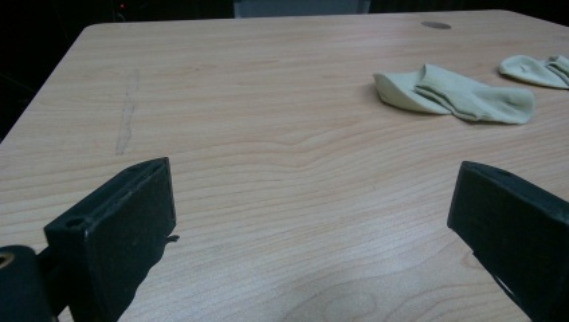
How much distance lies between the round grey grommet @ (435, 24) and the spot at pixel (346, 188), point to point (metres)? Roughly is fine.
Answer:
about 0.47m
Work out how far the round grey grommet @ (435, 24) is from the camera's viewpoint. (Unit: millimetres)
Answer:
about 503mm
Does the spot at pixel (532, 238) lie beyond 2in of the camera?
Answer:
yes
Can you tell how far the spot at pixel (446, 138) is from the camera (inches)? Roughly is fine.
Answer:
about 9in
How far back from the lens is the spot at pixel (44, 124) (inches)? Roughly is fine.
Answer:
about 9in
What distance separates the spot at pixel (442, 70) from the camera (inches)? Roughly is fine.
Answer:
about 12in
